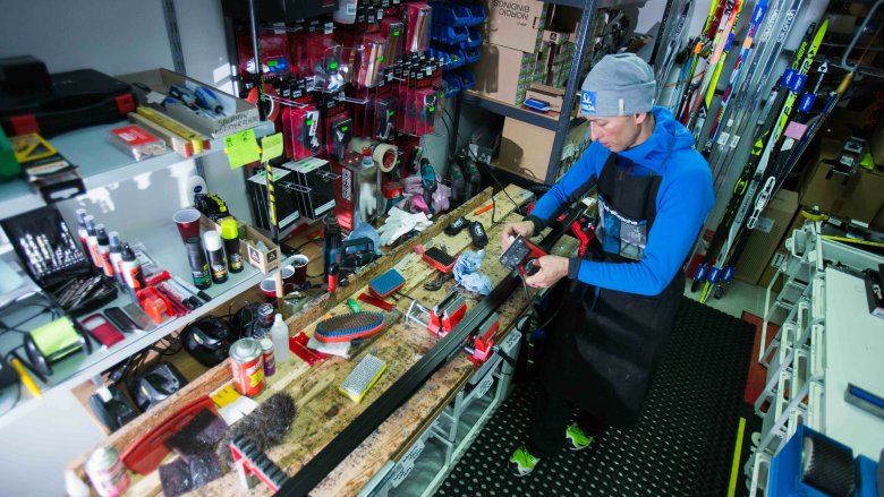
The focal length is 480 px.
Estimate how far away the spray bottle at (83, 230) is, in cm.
135.7
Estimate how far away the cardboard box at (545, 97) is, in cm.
283.6
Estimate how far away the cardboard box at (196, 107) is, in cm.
131.2
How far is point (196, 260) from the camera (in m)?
1.431
